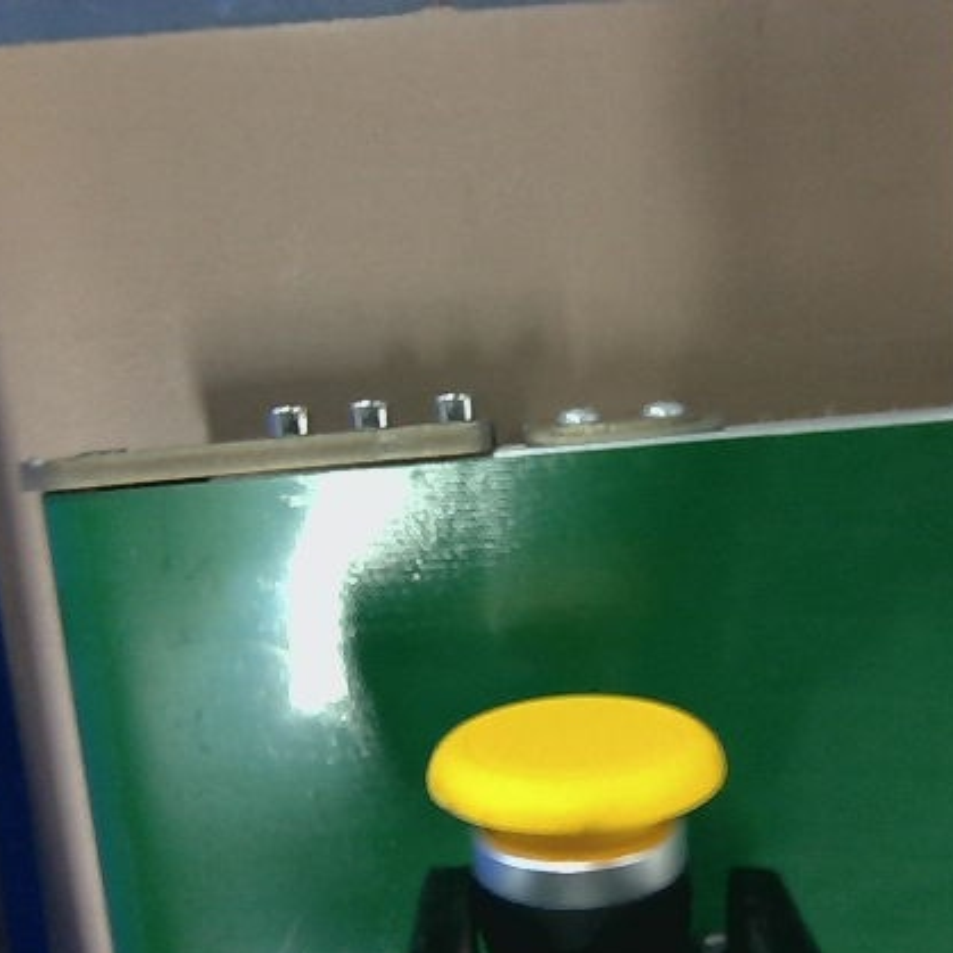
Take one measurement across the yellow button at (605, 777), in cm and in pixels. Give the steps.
Physical size ≈ 4.0 cm
Opposite edges: (428, 777), (724, 777)
Size in pixels = 724 - 428 = 296 px
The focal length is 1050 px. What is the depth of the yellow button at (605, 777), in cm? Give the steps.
Distance = focal length · physical size / size in pixels = 1050 · 4.0 / 296 = 14.2 cm
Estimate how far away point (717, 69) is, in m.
0.234
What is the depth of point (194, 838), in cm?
18.7
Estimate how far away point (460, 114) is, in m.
0.235
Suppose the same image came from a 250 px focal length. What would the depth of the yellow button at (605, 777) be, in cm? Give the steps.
Distance = focal length · physical size / size in pixels = 250 · 4.0 / 296 = 3.4 cm
